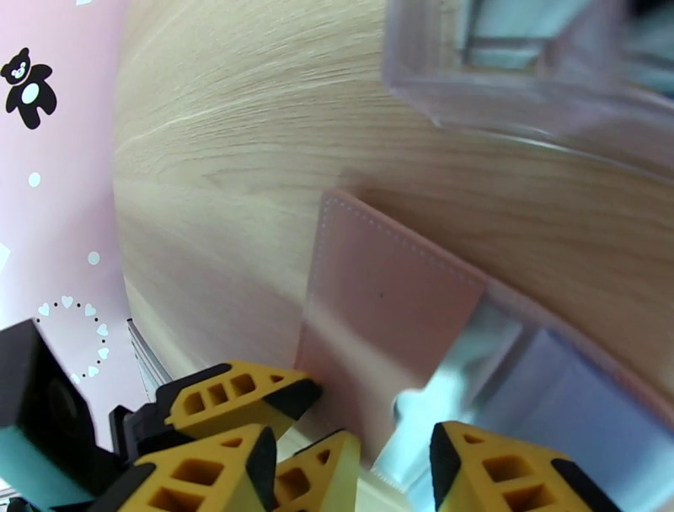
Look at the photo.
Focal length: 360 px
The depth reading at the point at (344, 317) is 127 mm.
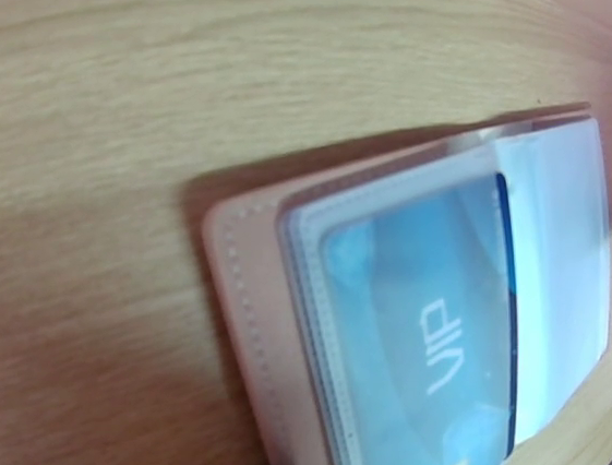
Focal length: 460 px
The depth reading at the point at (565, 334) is 134 mm.
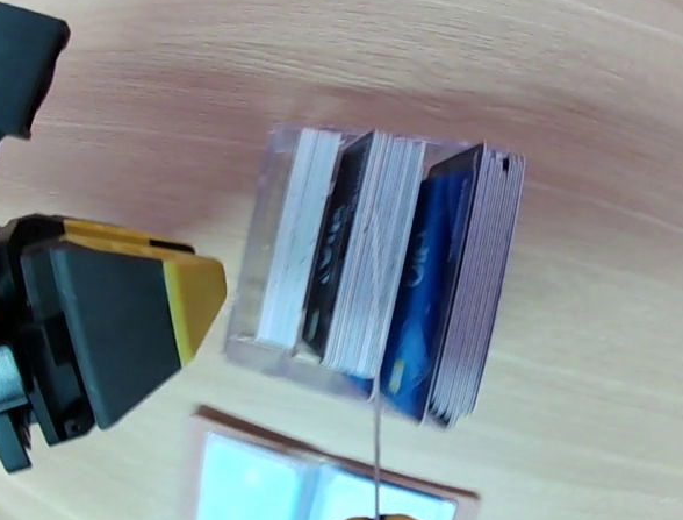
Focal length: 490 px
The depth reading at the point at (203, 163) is 261 mm.
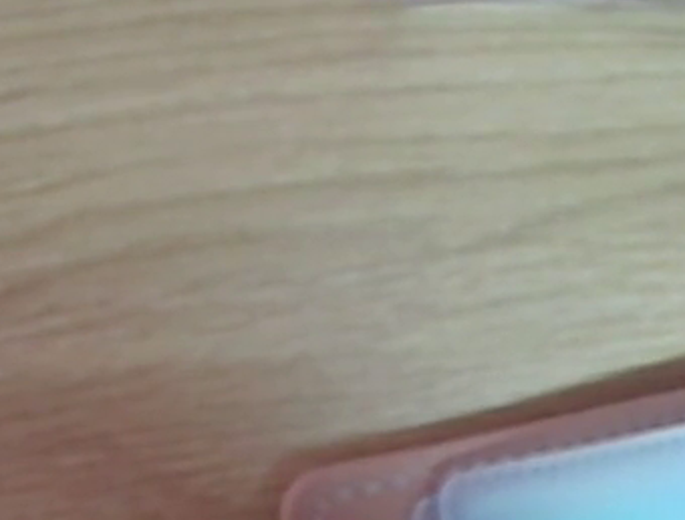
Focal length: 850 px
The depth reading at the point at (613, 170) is 97 mm.
